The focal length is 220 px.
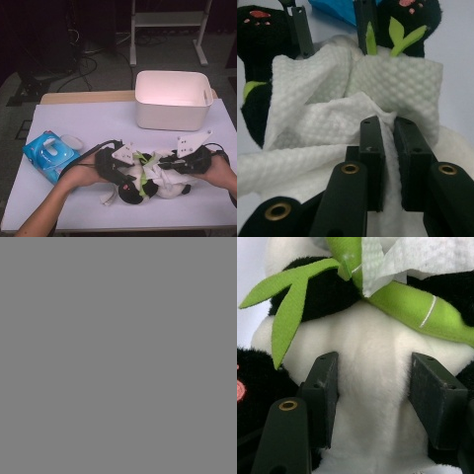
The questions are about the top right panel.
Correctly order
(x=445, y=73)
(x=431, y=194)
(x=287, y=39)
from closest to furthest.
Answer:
(x=431, y=194) < (x=287, y=39) < (x=445, y=73)

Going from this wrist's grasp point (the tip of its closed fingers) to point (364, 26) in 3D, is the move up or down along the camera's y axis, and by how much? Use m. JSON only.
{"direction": "up", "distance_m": 0.069}

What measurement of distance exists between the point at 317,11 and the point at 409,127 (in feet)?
1.001

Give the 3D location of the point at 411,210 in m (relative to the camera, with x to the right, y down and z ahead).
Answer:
(0.020, 0.033, 0.076)

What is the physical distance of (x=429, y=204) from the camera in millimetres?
68

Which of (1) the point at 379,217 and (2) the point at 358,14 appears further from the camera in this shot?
(2) the point at 358,14

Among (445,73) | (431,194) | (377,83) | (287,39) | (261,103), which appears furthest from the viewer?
(445,73)

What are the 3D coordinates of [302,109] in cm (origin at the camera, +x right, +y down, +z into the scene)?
(-2.5, -0.4, 10.4)

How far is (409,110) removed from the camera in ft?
0.353

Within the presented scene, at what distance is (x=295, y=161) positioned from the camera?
0.094m

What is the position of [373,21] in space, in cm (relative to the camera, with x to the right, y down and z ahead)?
(1.2, -6.5, 14.2)

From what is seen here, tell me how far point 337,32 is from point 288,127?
0.815ft

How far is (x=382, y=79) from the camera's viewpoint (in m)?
0.107

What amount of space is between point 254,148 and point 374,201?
0.573 ft

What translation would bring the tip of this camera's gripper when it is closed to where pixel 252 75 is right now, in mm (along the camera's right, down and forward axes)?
(-85, -36, 39)

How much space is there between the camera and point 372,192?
0.075 m

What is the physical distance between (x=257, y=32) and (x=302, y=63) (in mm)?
52

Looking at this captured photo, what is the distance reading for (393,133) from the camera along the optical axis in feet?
0.350

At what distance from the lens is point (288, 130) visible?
10.1cm

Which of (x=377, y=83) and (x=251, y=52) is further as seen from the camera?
(x=251, y=52)

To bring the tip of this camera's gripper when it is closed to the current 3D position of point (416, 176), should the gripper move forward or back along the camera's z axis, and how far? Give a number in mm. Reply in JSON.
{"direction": "back", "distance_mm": 40}

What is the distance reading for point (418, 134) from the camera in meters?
0.087

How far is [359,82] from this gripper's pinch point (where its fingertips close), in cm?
3.1

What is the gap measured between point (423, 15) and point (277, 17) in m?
0.097

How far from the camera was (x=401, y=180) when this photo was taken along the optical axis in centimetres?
8.3

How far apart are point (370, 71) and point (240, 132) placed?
16.9cm

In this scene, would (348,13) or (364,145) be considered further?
(348,13)
